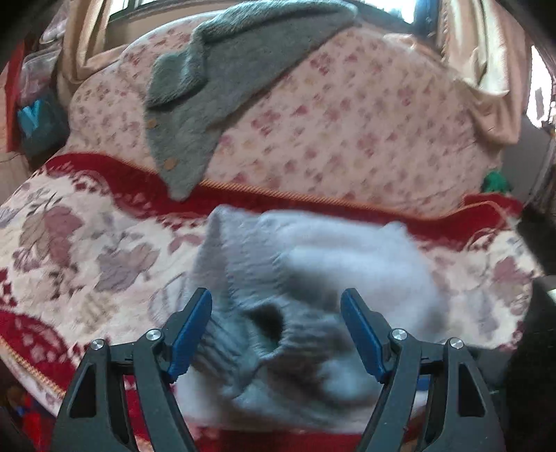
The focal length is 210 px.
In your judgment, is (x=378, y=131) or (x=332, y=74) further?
(x=378, y=131)

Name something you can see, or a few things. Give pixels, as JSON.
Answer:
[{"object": "red floral blanket", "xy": [87, 250]}]

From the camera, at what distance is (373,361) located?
0.209 feet

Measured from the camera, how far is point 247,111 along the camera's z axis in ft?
1.471

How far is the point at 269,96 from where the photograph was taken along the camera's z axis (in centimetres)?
43.4

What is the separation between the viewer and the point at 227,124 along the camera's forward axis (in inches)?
17.68

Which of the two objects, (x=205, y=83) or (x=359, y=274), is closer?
(x=359, y=274)

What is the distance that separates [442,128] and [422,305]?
2.155ft

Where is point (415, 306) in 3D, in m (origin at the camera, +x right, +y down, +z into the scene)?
(0.119, 0.062, 0.147)

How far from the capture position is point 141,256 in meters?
0.319

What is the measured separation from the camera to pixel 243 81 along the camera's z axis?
0.386 metres

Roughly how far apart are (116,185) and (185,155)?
0.187 metres

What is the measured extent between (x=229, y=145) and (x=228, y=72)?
0.598 ft

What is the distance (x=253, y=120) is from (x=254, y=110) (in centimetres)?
2.9

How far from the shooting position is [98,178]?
35.6 centimetres

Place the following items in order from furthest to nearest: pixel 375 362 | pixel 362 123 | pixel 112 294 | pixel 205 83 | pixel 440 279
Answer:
1. pixel 362 123
2. pixel 205 83
3. pixel 440 279
4. pixel 112 294
5. pixel 375 362

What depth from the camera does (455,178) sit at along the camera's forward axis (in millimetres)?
500

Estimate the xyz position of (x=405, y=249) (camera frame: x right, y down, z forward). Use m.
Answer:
(0.142, 0.017, 0.204)
